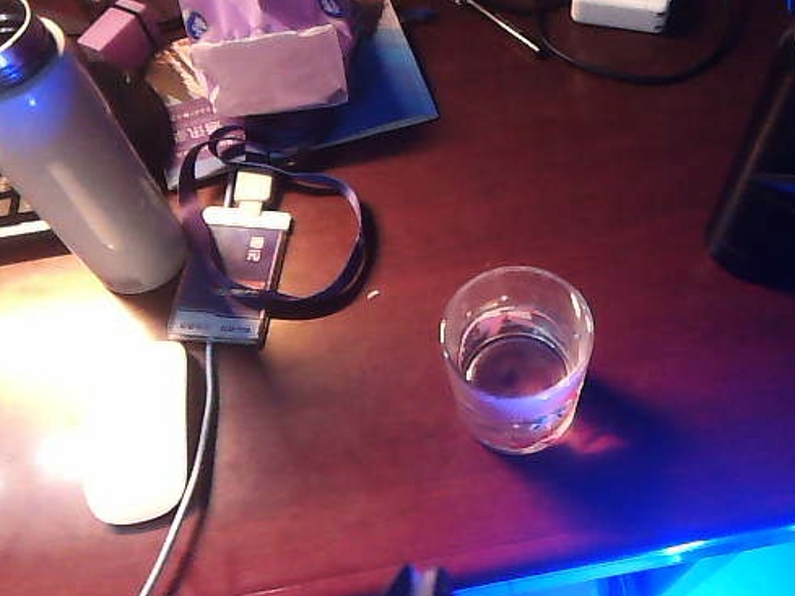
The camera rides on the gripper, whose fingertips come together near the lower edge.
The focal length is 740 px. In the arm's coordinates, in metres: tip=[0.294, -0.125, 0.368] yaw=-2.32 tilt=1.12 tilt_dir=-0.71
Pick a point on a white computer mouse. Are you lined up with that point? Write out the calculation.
White computer mouse: at (135, 439)
Spot straight below the gripper: below the picture
Offset right in the picture ~ -0.227 m
Offset up in the picture ~ 0.150 m
Picture right, in the arm's axes = (cos(yaw), sin(yaw)) = (cos(-2.32), sin(-2.32)) = (-0.681, -0.732)
Picture up, in the arm's axes = (-sin(yaw), cos(yaw)) = (0.732, -0.681)
Move = offset right * picture right + offset up * picture up = -0.227 * (-0.681, -0.732) + 0.150 * (0.732, -0.681) = (0.264, 0.064) m
Target = tip + move = (0.294, -0.125) + (0.264, 0.064) = (0.558, -0.061) m
Distance to move = sqrt(0.264**2 + 0.064**2) = 0.272 m
Lined up (within 0.02 m)? 0.272 >= 0.02, so no
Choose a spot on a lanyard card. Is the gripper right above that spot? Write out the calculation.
Lanyard card: at (233, 270)
Spot straight below the gripper: below the picture
Offset right in the picture ~ -0.194 m
Offset up in the picture ~ 0.270 m
Picture right, in the arm's axes = (cos(yaw), sin(yaw)) = (cos(-2.32), sin(-2.32)) = (-0.681, -0.732)
Picture up, in the arm's axes = (-sin(yaw), cos(yaw)) = (0.732, -0.681)
Move = offset right * picture right + offset up * picture up = -0.194 * (-0.681, -0.732) + 0.270 * (0.732, -0.681) = (0.330, -0.042) m
Target = tip + move = (0.294, -0.125) + (0.330, -0.042) = (0.624, -0.167) m
Distance to move = sqrt(0.330**2 + (-0.042)**2) = 0.333 m
Lined up (within 0.02 m)? 0.333 >= 0.02, so no
